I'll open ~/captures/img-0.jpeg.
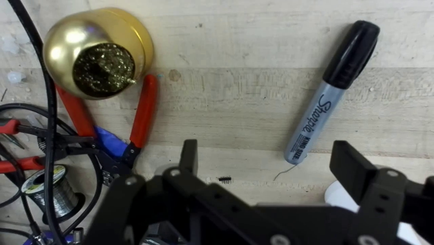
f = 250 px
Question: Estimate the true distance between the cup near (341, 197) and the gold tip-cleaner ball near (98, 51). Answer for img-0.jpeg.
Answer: 26.3 cm

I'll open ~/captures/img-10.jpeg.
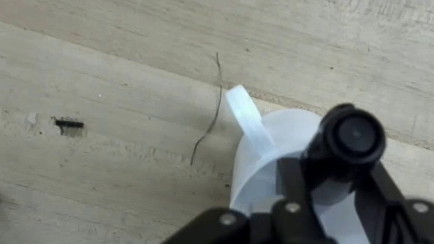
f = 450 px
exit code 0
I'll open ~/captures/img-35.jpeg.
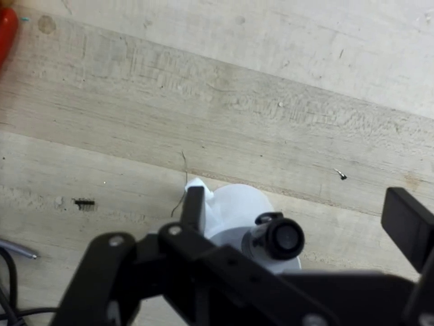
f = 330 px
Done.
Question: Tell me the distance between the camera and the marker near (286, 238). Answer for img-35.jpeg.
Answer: 14.7 cm

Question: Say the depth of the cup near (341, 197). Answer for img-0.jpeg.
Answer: 26.0 cm

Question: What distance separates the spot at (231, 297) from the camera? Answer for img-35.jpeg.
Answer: 8.3 cm

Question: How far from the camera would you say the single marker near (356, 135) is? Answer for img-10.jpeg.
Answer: 13.8 cm

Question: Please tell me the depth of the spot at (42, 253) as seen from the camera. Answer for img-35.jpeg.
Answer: 29.4 cm

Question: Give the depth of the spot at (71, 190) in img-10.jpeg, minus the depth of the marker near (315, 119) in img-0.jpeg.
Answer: 5.3 cm

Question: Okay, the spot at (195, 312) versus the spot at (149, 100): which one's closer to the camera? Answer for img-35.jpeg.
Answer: the spot at (195, 312)

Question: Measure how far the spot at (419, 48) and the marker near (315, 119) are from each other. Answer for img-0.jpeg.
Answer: 9.5 cm

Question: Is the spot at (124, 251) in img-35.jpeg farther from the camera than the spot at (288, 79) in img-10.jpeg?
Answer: no

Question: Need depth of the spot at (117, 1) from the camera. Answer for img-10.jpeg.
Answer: 24.5 cm

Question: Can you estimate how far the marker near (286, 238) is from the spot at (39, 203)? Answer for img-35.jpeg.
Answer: 22.1 cm

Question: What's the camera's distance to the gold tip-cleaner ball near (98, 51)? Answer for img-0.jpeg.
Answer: 17.9 cm

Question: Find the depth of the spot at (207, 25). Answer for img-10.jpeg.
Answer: 24.7 cm

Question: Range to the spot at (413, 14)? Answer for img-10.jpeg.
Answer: 24.1 cm

